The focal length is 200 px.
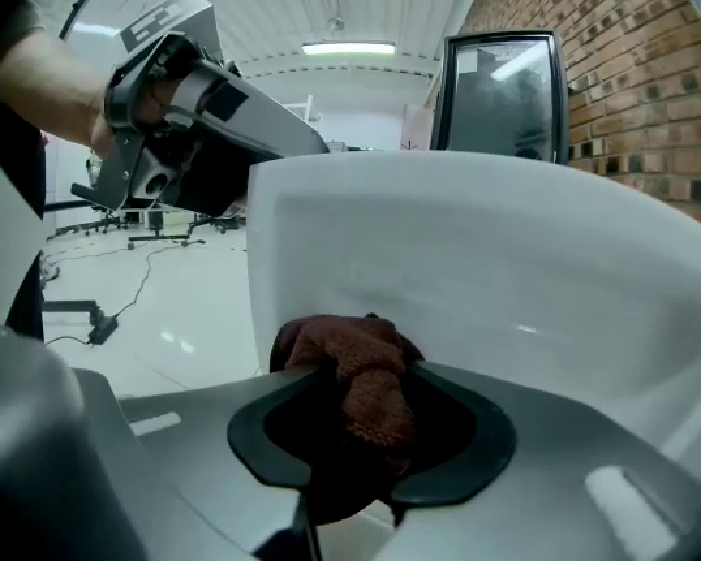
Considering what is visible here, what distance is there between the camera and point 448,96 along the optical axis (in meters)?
0.405

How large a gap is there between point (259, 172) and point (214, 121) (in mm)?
50

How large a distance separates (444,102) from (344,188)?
0.648m

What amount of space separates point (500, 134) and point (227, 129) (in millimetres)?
625

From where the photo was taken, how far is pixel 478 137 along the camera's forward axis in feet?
1.303

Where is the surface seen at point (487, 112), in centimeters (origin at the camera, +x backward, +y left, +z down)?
(-35.7, -37.8, -47.2)

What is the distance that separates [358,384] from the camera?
0.061m

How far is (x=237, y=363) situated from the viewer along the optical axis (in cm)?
44.7

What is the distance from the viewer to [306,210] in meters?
0.107

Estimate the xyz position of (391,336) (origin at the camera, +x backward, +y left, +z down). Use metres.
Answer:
(-0.075, -0.016, 0.022)

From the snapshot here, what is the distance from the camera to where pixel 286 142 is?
0.109 meters

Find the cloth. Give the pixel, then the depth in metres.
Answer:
[342,342], 0.074 metres

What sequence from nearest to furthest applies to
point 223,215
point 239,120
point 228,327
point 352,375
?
point 352,375, point 239,120, point 223,215, point 228,327

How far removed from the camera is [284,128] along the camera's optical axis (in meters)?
0.105

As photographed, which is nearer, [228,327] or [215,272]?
[228,327]

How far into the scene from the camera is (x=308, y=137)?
111mm
